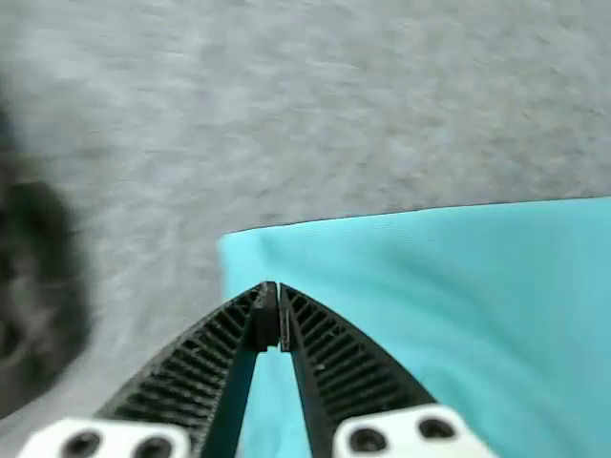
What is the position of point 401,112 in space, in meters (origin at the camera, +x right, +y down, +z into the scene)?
(0.055, -0.058, 0.226)

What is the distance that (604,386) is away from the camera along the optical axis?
0.666 feet

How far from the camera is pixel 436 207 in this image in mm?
217

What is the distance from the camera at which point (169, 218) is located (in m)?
0.221

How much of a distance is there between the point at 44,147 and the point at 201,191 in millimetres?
89

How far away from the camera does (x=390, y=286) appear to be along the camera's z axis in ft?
0.696

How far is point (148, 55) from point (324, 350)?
20.2 cm

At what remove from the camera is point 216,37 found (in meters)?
0.235

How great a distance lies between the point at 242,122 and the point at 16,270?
0.127 meters

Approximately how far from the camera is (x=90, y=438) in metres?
0.072

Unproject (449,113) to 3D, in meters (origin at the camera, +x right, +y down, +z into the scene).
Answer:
(0.080, -0.057, 0.224)

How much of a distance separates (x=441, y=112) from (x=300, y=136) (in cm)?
7.4

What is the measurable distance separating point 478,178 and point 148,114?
173mm

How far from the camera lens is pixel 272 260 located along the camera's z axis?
0.710ft

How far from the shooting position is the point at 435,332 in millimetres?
208

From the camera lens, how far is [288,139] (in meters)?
0.226

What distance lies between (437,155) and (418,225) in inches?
1.49

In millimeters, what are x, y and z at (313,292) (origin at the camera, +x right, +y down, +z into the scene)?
(9, 34, 214)
